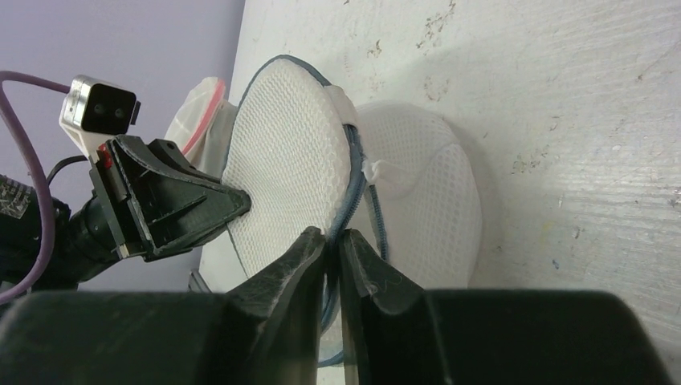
**Question:** Length of the straight line joining the surface at <149, 212> and the surface at <621, 63>? Roughly is fine. Answer in a sentence.
**Answer:** The surface at <149, 212> and the surface at <621, 63> sit about 297 mm from each other.

**Question:** How far does the camera sit from the surface at <149, 212>? Roughly is fine. Answer in a sentence.
**Answer:** From where the picture was taken, the surface at <149, 212> is about 263 mm away.

**Question:** Estimate the camera's range to the surface at <538, 154>. Roughly is fine. Answer in a sentence.
**Answer:** From where the picture was taken, the surface at <538, 154> is about 170 mm away.

**Question:** How far back from the lens is the surface at <439, 260>? Roughly is fine. Answer in a sentence.
**Answer:** The camera depth at the surface at <439, 260> is 174 mm.

**Question:** State how much farther from the camera the surface at <82, 20> is than the surface at <434, 46>. Roughly is fine. Answer in a sentence.
**Answer:** Taking the surface at <434, 46> as the reference, the surface at <82, 20> is farther away by 387 mm.

**Question:** what is distance of the surface at <621, 63> to the camera
Roughly is fine. Answer in a sentence.
**Answer:** The distance between the lens and the surface at <621, 63> is 146 mm.

**Question:** More than 300 mm between the camera and the surface at <41, 119>?
**Answer:** yes

**Question:** If you measured straight from the surface at <434, 46> to the surface at <538, 154> with a ruler, what would you get? Roughly is fine. Answer in a sentence.
**Answer:** Taking depth into account, the surface at <434, 46> and the surface at <538, 154> are 115 mm apart.

